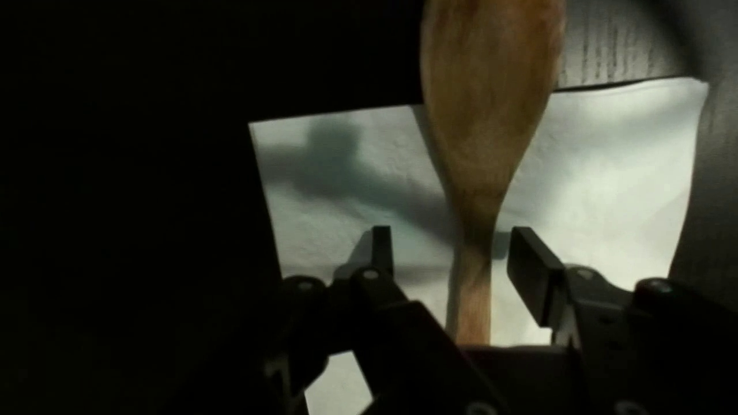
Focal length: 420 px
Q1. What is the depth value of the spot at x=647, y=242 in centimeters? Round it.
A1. approx. 18 centimetres

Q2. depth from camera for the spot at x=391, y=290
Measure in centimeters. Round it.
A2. approx. 12 centimetres

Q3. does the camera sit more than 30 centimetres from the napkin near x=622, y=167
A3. nope

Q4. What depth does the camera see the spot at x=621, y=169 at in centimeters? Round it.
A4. approx. 17 centimetres

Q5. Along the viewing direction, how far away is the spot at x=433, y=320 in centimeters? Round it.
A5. approx. 10 centimetres

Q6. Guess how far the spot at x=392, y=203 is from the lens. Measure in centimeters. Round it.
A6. approx. 17 centimetres

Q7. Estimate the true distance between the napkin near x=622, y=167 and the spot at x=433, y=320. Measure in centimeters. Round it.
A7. approx. 12 centimetres

